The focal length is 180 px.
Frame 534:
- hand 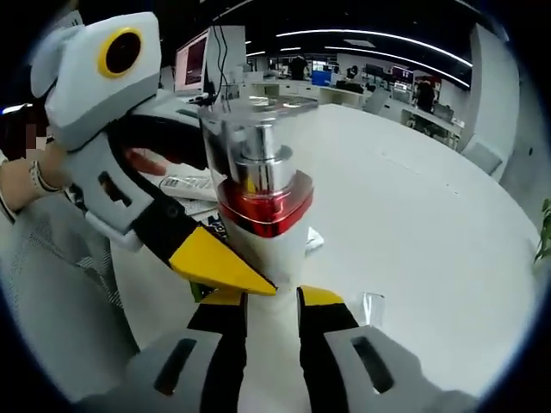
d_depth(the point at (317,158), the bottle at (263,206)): 30.1 centimetres
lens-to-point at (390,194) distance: 27.5 centimetres
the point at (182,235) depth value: 7.0 centimetres
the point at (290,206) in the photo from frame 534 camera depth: 7.3 centimetres
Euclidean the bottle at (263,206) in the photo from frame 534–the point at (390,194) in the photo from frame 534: 29.7 centimetres
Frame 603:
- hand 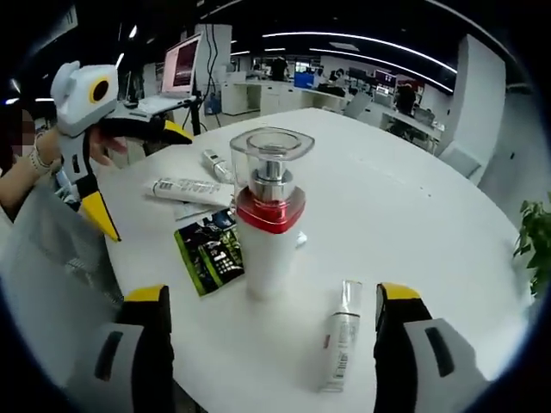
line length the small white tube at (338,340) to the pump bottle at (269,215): 13.5 centimetres
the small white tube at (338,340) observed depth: 12.5 centimetres
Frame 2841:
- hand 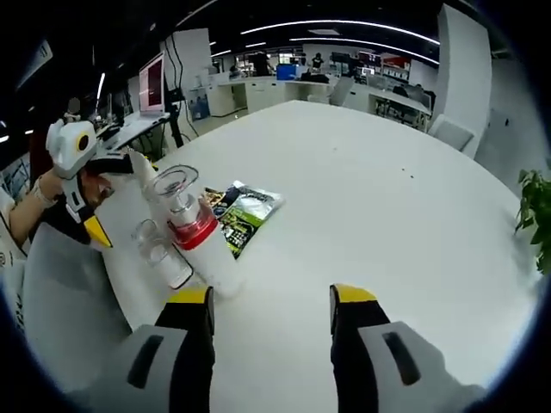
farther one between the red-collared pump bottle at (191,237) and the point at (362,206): the point at (362,206)
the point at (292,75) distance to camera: 215.4 centimetres
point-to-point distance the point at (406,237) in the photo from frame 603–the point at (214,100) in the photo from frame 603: 409.6 centimetres
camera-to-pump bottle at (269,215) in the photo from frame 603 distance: 10.1 centimetres
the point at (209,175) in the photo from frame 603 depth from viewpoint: 36.1 centimetres
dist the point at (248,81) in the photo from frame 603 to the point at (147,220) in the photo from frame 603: 366.5 centimetres
